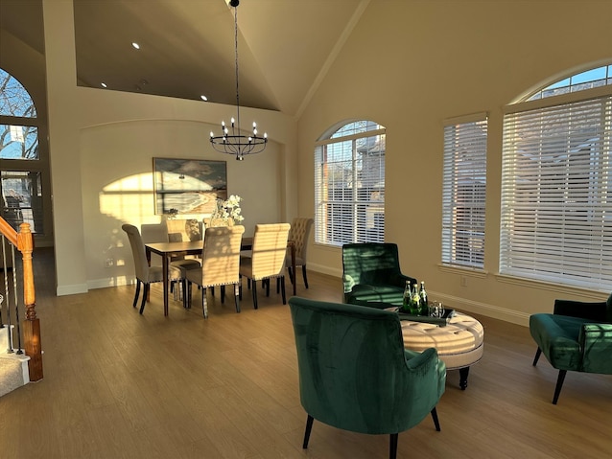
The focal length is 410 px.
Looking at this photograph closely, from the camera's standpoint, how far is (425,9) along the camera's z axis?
17.6 ft

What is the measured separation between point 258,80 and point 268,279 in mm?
3728

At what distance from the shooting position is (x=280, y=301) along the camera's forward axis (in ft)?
18.6

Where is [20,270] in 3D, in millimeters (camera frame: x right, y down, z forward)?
(-5557, 803, 7973)

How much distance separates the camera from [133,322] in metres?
4.74

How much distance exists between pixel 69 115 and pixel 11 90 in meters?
6.74

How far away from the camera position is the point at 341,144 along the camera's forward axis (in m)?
7.26

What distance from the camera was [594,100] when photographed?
154 inches

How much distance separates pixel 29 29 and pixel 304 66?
5953 mm

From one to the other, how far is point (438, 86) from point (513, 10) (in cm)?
115

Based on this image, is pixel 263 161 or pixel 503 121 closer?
pixel 503 121

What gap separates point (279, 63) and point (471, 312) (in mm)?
4964

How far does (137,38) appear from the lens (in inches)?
281

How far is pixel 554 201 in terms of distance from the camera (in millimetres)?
4238

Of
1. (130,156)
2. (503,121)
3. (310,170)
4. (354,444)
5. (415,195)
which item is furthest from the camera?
(310,170)

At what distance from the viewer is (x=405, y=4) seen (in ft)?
18.5

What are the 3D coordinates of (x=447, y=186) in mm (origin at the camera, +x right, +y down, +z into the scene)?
(1825, -557, 5285)

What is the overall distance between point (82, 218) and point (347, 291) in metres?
4.23

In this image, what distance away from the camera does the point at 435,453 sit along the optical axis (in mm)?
2271

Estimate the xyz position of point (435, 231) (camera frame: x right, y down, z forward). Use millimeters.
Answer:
(1731, 25, 5457)

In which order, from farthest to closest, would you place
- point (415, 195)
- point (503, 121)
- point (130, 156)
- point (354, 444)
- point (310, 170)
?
point (310, 170) → point (130, 156) → point (415, 195) → point (503, 121) → point (354, 444)

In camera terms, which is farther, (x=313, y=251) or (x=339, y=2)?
(x=313, y=251)

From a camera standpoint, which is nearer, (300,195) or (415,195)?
(415,195)
